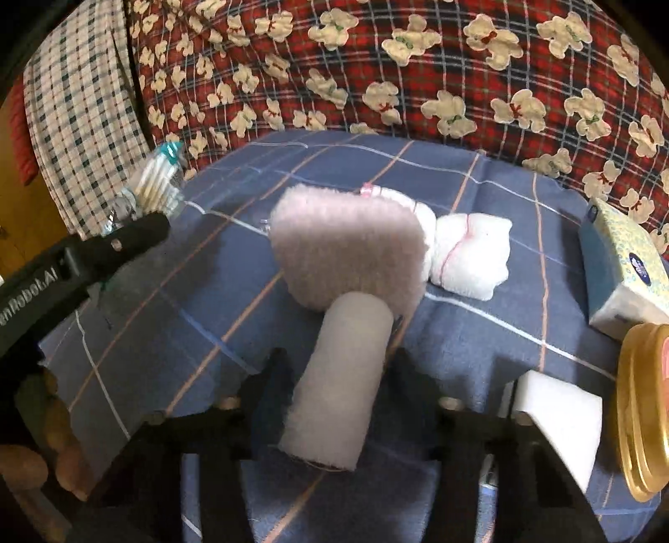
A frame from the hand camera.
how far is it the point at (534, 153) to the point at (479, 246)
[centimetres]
Looks like 26.7 cm.
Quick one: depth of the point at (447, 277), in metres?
The depth is 0.130 m.
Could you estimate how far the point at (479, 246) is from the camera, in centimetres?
Estimated at 12.1 cm.
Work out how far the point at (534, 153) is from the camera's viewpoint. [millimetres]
231 mm from the camera.
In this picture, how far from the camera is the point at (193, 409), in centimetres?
Roughly 11.4 cm from the viewpoint.
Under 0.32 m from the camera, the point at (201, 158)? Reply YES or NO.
NO.
